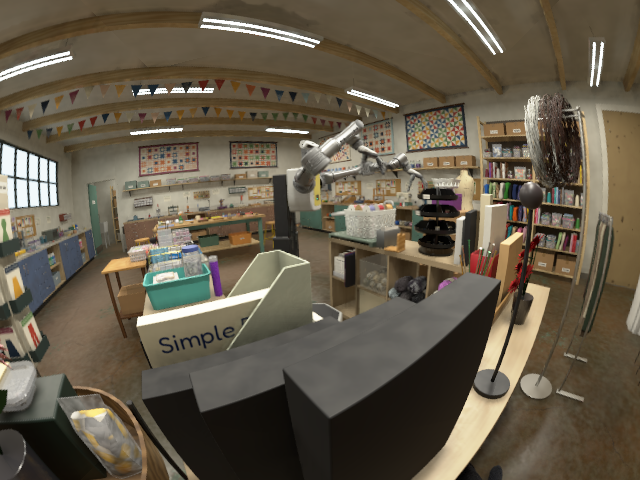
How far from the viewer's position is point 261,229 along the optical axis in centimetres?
492.2

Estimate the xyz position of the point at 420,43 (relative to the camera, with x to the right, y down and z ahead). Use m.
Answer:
(1.246, -2.435, 2.236)

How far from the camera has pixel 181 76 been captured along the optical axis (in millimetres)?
2472

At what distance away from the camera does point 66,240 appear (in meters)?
3.10

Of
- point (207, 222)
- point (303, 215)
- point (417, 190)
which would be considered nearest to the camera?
point (207, 222)

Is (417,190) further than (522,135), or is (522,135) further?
(417,190)

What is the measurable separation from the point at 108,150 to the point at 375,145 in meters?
7.25

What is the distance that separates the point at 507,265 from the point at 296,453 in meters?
0.91

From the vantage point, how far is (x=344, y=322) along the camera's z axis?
0.843 feet

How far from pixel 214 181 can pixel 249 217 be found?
9.897 feet

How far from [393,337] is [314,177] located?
1.24 meters

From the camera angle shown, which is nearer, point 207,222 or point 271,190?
point 207,222

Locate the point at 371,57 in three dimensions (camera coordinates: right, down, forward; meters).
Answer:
(0.702, -2.486, 2.714)

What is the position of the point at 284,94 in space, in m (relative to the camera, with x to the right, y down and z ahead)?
(-0.668, -2.737, 4.111)

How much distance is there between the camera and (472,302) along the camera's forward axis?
0.20 m

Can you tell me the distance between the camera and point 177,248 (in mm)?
1782

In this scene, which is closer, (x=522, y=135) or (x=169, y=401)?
(x=169, y=401)

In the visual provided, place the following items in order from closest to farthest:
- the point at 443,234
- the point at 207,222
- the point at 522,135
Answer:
1. the point at 443,234
2. the point at 522,135
3. the point at 207,222

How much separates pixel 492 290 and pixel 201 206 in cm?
756.5

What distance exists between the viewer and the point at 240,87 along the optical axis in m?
3.54

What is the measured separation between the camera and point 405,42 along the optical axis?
226.7 cm

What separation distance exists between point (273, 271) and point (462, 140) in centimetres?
475.1

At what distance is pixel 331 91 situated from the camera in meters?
3.82
